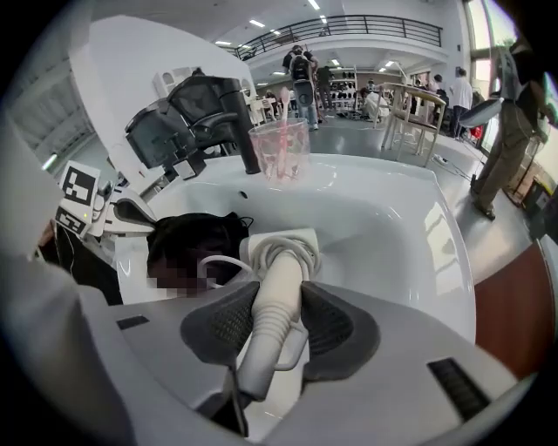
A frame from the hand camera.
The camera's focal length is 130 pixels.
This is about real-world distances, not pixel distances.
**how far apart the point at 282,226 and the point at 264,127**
183 mm.

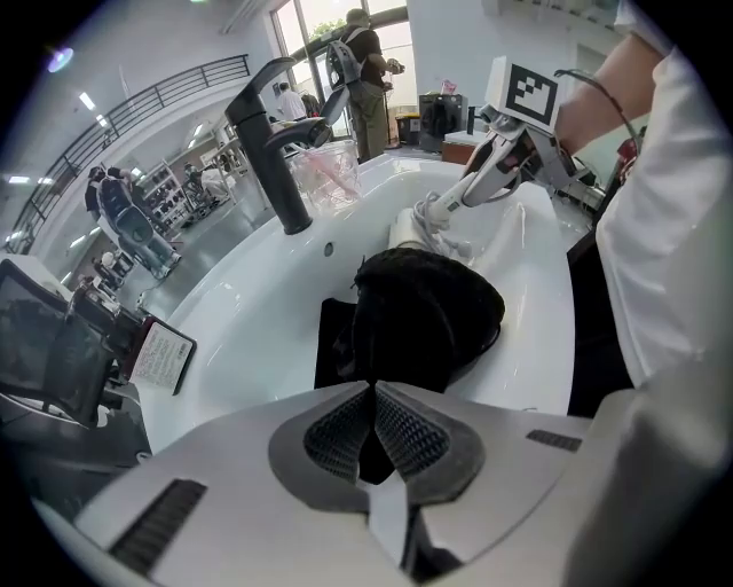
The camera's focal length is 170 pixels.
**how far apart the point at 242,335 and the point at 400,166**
424 mm.

